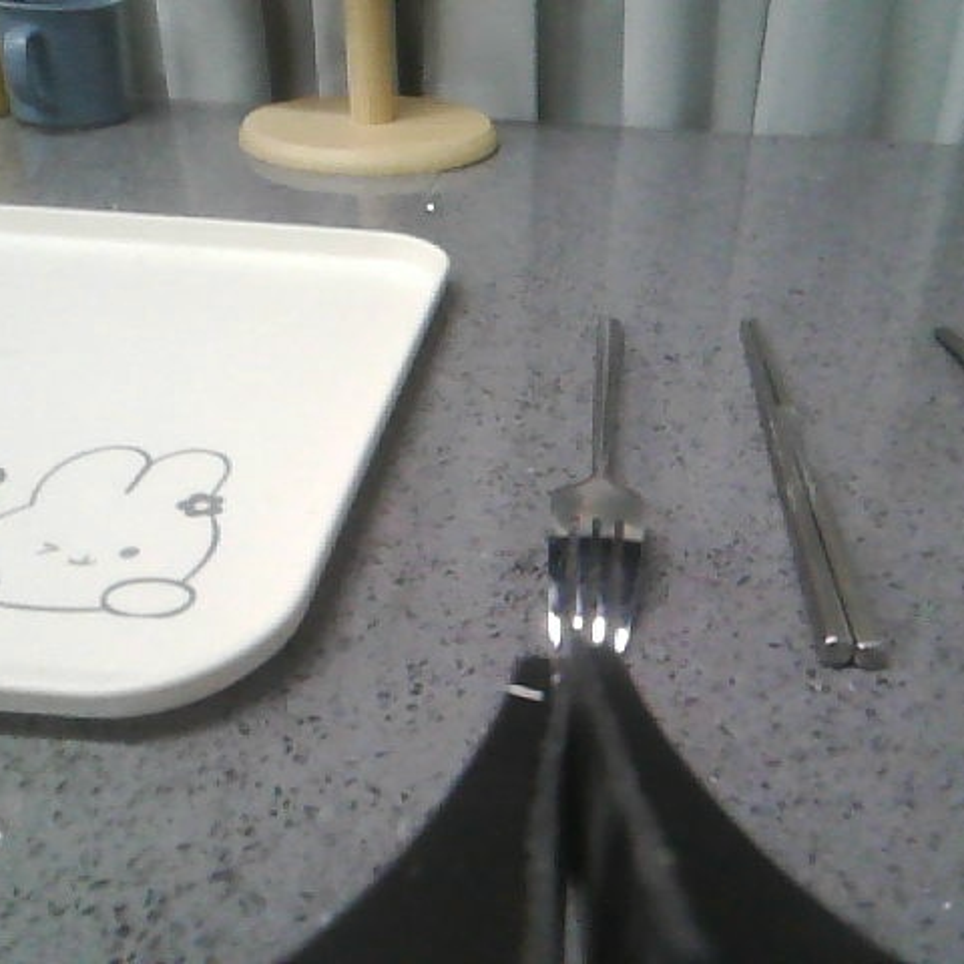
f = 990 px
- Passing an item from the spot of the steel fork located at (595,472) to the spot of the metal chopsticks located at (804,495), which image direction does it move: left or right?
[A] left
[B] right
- B
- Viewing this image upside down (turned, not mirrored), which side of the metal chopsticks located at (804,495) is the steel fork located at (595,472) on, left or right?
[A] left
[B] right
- B
